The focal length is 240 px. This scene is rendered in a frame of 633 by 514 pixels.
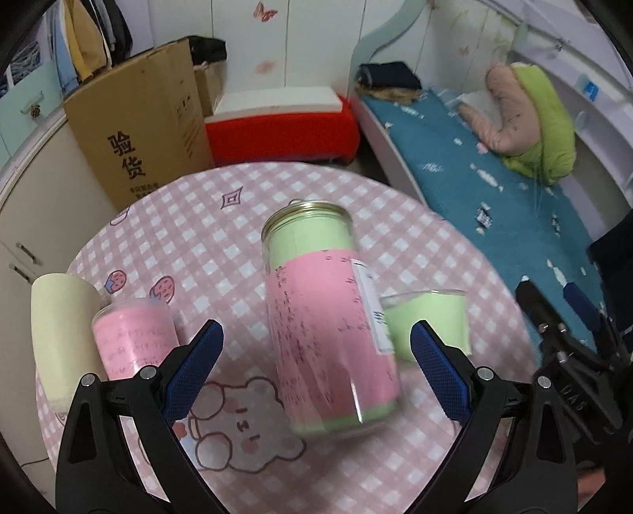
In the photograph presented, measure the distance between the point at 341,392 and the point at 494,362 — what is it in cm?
16.6

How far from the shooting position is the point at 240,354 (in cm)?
16.3

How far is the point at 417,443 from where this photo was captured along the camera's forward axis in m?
0.13

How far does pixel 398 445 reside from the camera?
12.9 cm

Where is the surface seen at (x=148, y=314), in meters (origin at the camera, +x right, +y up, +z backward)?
(-0.107, -0.038, -0.125)

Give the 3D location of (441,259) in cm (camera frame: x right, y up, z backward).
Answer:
(12.1, -0.4, -21.5)

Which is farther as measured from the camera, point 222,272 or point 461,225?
point 461,225

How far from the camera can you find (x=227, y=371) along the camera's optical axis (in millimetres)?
155

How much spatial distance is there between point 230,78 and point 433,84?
4.174ft

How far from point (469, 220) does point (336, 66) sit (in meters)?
1.13

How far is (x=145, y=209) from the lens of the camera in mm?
232

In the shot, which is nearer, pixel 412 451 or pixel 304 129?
pixel 412 451

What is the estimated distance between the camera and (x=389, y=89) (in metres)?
0.99

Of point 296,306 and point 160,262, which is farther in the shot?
point 160,262

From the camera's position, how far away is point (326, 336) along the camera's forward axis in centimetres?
11.1

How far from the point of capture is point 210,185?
0.824 feet

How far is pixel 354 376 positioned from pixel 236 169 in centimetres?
25.5

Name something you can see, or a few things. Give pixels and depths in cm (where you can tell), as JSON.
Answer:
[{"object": "cardboard box", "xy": [138, 126], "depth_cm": 55.8}, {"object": "cream cylinder", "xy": [63, 328]}, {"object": "tall clear can-shaped cup", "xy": [328, 316]}, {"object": "red bench", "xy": [281, 126], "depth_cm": 104.0}, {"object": "small pink cup", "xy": [134, 336], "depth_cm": 11.0}, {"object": "short green cup", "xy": [443, 315], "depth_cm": 12.9}]
